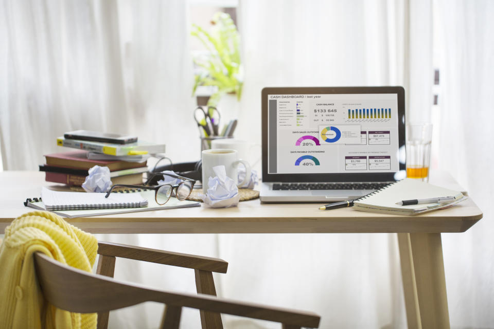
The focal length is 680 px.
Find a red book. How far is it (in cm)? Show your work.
Location: (86, 162)
Endpoints: (45, 157), (144, 166)
Size in the image = √((144 − 45)² + (166 − 157)²) = 99 px
Real size ≈ 23.1 cm
Distance from the camera = focal length × real size / size in the image = 680 × 23.1 / 99 = 158.7 cm
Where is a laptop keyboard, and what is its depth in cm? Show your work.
Location: (328, 186)
Endpoints: (272, 186), (389, 183)
Size in the image = √((389 − 272)² + (186 − 183)²) = 117 px
Real size ≈ 25.7 cm
Distance from the camera = focal length × real size / size in the image = 680 × 25.7 / 117 = 149.4 cm
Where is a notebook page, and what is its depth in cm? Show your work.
Location: (406, 194)
Endpoints: (354, 203), (459, 192)
Size in the image = √((459 − 354)² + (203 − 192)²) = 106 px
Real size ≈ 21.4 cm
Distance from the camera = focal length × real size / size in the image = 680 × 21.4 / 106 = 137.3 cm
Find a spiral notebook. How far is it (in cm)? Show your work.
Location: (98, 202)
Endpoints: (24, 202), (198, 202)
Size in the image = 198 − 24 = 174 px
Real size ≈ 35.3 cm
Distance from the camera = focal length × real size / size in the image = 680 × 35.3 / 174 = 138.0 cm
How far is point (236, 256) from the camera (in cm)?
194.6
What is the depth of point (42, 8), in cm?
182.8
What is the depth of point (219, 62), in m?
1.974
